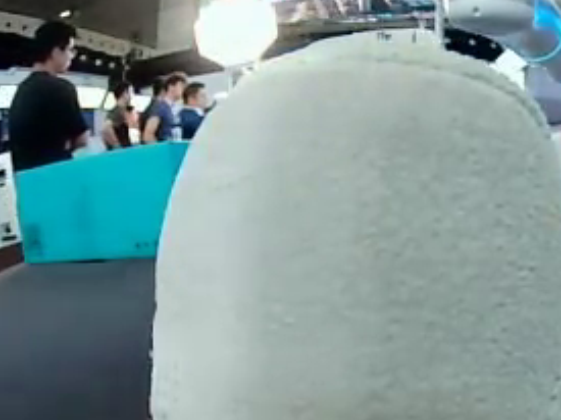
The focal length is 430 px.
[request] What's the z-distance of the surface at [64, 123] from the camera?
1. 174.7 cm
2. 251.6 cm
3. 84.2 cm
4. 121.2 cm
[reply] 1
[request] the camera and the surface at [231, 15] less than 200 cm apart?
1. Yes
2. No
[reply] 2
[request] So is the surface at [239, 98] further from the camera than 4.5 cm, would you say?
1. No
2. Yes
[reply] 2
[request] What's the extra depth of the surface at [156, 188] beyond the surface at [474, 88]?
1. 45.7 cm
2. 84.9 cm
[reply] 1
